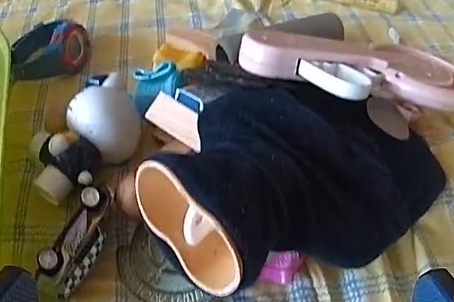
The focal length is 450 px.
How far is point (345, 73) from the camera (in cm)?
24.0
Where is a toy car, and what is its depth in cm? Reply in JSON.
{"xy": [76, 250], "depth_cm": 20.4}
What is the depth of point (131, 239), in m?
0.23
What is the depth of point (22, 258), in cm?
22.0
